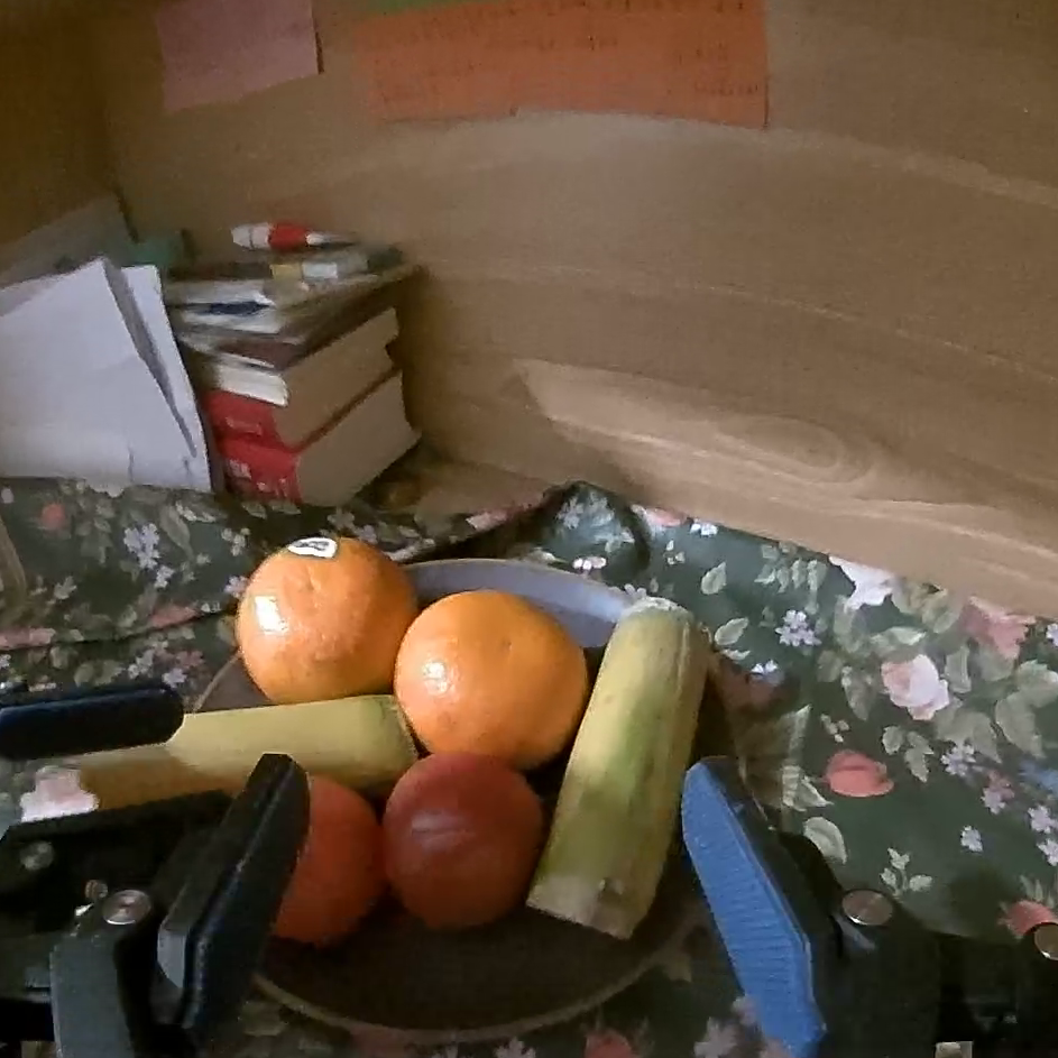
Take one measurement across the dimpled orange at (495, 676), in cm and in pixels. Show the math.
Real size ≈ 6.1 cm
Edges: (397, 658), (587, 694)
Apparent size = √((587 - 397)² + (694 - 658)²) = 193 px
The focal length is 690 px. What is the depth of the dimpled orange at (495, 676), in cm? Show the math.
Distance from the camera = focal length · real size / apparent size = 690 · 6.1 / 193 = 21.8 cm
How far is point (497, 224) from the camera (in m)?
0.312
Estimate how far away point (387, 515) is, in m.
0.362
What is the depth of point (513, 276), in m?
0.327
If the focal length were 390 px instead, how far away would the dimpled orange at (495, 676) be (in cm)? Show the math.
Distance from the camera = focal length · real size / apparent size = 390 · 6.1 / 193 = 12.3 cm
